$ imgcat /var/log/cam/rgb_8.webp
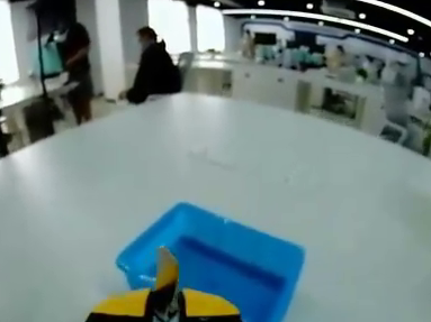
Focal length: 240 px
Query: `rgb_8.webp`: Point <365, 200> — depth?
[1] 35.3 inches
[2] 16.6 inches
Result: 2
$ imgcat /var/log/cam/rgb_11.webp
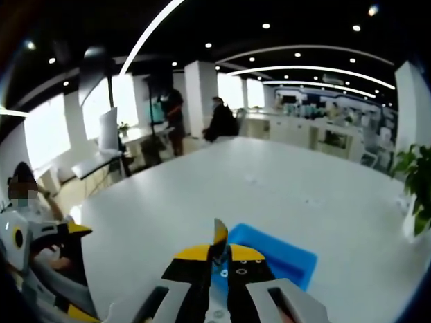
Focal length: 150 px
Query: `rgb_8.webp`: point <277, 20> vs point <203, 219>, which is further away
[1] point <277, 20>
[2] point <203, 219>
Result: 1
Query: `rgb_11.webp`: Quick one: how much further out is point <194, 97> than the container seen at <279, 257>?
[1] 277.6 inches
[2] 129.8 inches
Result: 2
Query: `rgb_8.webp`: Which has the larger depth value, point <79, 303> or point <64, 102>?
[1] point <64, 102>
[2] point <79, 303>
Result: 1
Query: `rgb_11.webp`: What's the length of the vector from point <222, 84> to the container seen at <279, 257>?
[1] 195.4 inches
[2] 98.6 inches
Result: 1
